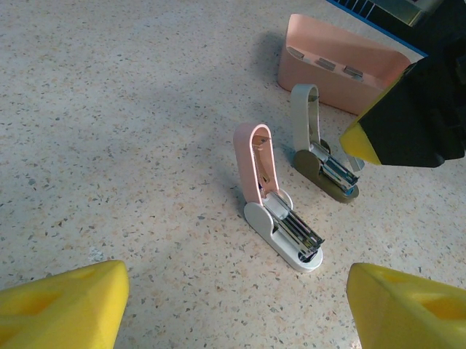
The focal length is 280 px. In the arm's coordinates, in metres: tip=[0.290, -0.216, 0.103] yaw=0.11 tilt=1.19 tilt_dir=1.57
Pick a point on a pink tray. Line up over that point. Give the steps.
Pink tray: pixel (328, 90)
Spot straight below the gripper: (194, 334)
Offset right in the image ≈ 0.127 m
Offset up in the image ≈ 0.254 m
Image right, in the arm's axes = (cos(yaw), sin(yaw)) = (cos(0.11), sin(0.11)) = (0.994, 0.110)
Image up, in the arm's axes = (-sin(yaw), cos(yaw)) = (-0.110, 0.994)
Move = offset right · image right + offset up · image up = 0.127 · (0.994, 0.110) + 0.254 · (-0.110, 0.994) = (0.098, 0.266) m
Target = tip + move = (0.290, -0.216) + (0.098, 0.266) = (0.388, 0.050) m
Distance to move = √(0.098² + 0.266²) = 0.283 m
Already lined up (within 0.02 m)? 0.283 ≥ 0.02, so no
